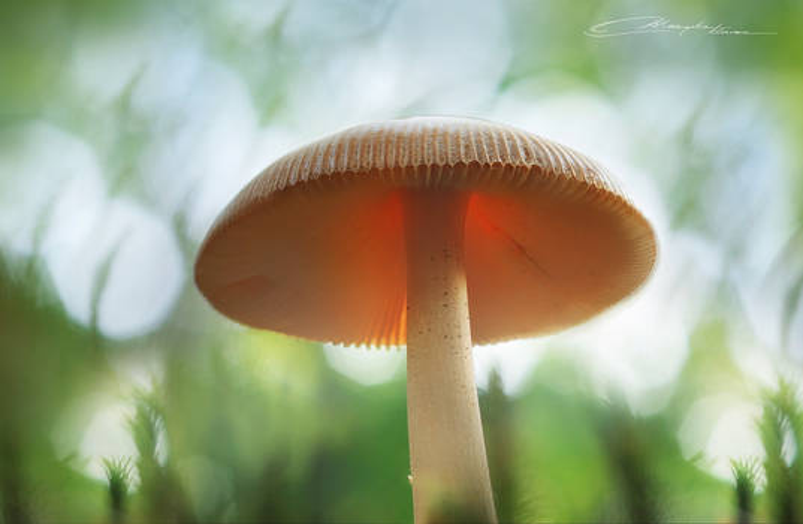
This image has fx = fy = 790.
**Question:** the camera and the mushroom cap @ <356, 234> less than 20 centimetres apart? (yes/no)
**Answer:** yes

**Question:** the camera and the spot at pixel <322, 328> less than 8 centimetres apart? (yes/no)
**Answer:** no

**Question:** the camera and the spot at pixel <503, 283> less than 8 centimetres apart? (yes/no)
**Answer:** no

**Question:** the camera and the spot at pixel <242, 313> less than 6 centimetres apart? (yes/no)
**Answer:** no

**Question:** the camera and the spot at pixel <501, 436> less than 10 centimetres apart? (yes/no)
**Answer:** yes

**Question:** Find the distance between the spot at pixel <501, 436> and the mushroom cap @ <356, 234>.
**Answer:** around 0.055 metres

